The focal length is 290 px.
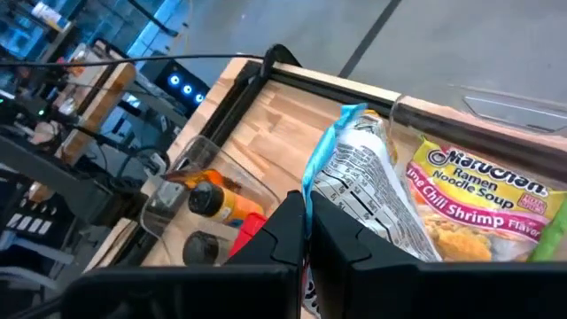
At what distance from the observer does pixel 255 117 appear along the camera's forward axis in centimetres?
56.9

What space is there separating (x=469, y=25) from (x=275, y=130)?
1.338 metres

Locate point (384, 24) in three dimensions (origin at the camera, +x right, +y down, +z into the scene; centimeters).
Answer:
(59.9, -77.5, 167.2)

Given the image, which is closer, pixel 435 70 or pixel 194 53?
pixel 435 70

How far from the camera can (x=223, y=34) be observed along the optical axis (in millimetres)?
2954

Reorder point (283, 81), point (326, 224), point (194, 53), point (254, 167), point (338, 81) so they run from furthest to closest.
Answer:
point (194, 53)
point (283, 81)
point (254, 167)
point (338, 81)
point (326, 224)

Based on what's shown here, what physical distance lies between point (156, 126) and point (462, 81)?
7.775 feet

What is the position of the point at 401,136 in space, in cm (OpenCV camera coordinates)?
(15.4, -2.7, 37.1)

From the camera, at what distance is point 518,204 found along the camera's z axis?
0.232m

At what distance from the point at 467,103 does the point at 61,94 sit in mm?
1882

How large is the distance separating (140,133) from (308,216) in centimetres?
299.7

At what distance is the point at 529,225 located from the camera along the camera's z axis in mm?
222

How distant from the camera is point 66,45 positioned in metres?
2.421

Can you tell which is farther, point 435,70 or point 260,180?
point 435,70

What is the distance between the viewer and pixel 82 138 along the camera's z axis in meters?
1.313

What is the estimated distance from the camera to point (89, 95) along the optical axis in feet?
4.547

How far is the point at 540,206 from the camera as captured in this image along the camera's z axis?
226 millimetres
